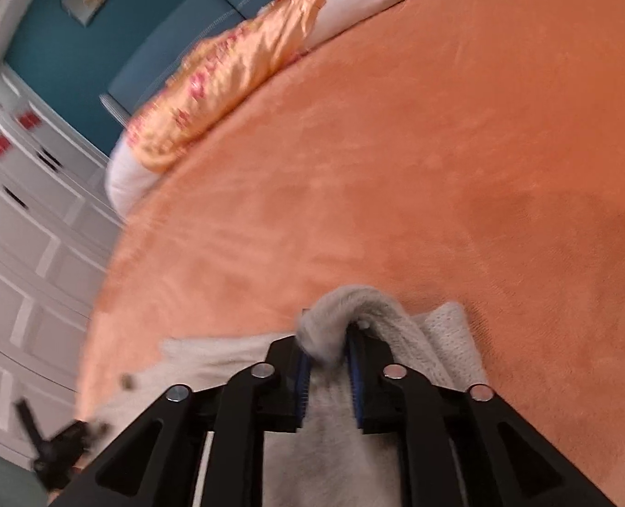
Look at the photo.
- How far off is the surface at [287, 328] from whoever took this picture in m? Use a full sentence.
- In camera coordinates, the surface at [287, 328] has a depth of 0.162 m.
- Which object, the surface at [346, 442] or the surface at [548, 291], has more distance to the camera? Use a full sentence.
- Depth comparison of the surface at [346, 442] and the surface at [548, 291]: the farther is the surface at [346, 442].
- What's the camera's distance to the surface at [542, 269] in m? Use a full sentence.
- Judging by eye, the surface at [542, 269] is 0.087 m from the camera.
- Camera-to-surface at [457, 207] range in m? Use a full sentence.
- The surface at [457, 207] appears at a camera distance of 0.129 m.
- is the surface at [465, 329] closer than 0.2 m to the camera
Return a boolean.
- true
